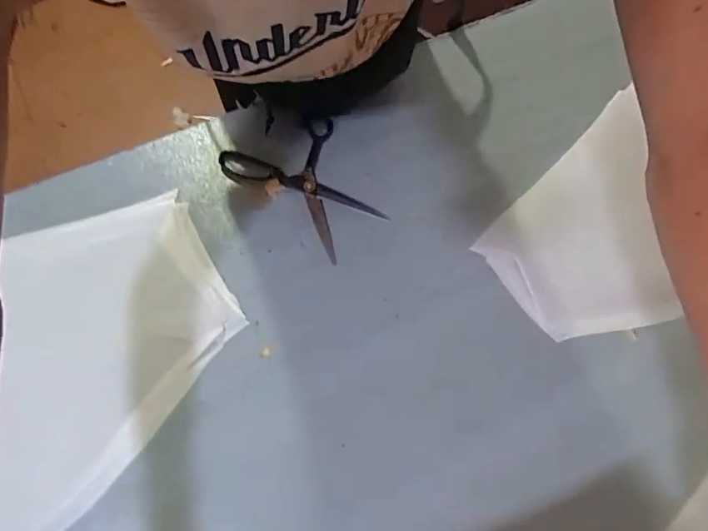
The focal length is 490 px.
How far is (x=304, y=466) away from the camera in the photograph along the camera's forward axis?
0.525m

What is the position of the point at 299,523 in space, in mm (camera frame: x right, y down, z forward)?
(-55, 260, 496)

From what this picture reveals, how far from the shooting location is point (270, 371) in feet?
1.873

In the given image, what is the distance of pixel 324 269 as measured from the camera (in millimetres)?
633

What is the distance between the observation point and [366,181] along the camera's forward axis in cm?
71.3

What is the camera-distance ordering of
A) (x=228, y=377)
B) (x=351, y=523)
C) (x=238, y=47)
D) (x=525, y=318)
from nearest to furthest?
(x=238, y=47), (x=351, y=523), (x=228, y=377), (x=525, y=318)

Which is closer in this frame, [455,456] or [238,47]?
[238,47]

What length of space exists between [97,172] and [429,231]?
1.505 feet

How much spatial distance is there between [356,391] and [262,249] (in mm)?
221

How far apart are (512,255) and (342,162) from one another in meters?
0.276

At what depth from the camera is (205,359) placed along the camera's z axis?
1.878ft

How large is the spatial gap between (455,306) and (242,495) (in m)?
0.329

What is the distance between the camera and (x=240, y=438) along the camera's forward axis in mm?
530

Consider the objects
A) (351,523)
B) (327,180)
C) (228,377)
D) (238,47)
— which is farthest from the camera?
(327,180)

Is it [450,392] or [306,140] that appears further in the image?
[306,140]

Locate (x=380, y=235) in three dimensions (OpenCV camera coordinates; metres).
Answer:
(0.035, -0.040, 0.662)

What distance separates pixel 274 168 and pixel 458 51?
387 mm

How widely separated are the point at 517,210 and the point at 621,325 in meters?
0.203

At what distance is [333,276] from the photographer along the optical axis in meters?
0.631

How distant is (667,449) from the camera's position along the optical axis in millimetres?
563

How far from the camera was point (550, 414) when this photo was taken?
57.2cm

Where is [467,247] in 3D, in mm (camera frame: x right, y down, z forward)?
(154, -24, 666)
